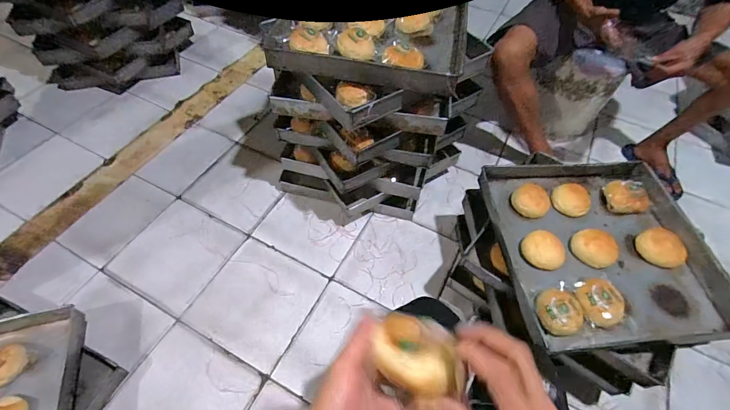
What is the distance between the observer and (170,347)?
3.021ft

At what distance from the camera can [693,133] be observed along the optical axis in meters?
1.47

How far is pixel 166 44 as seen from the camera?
154.5 cm

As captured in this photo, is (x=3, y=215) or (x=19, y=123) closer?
(x=3, y=215)

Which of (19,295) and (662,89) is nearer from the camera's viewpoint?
(19,295)

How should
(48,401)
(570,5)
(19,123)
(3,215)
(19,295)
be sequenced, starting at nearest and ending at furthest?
(48,401) < (19,295) < (570,5) < (3,215) < (19,123)

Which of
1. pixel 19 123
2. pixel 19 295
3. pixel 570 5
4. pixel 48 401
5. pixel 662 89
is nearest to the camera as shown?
pixel 48 401

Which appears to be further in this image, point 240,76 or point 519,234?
point 240,76

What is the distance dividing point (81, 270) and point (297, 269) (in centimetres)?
61.2

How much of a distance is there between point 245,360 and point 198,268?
0.31 metres

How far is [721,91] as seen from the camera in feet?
3.58

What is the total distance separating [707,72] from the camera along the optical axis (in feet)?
3.67

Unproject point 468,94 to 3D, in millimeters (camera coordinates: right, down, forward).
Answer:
(295, -314, 1020)

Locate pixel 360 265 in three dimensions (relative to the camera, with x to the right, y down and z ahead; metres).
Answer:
(-0.014, 0.180, 1.070)

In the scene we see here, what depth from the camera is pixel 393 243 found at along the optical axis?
43.87 inches

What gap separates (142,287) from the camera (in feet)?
3.29

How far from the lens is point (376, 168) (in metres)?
1.05

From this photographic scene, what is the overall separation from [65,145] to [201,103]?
505 millimetres

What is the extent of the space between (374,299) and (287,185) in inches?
18.99

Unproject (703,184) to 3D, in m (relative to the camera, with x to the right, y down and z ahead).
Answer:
(1.389, -0.085, 1.471)

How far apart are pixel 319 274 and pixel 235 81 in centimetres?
100.1

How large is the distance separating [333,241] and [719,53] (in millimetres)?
1300

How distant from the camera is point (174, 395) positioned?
2.818 feet
